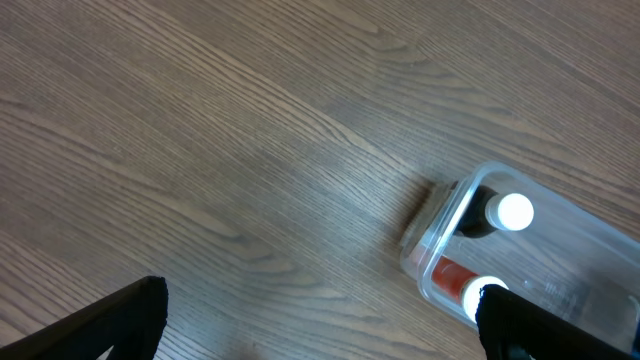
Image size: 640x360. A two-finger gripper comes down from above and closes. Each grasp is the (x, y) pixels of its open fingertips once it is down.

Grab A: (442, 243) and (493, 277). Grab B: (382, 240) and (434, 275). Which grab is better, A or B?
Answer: A

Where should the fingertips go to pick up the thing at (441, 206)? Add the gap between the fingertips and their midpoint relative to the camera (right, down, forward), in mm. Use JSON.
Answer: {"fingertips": [[481, 243], [520, 190]], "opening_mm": 60, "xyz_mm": [158, 32, 284]}

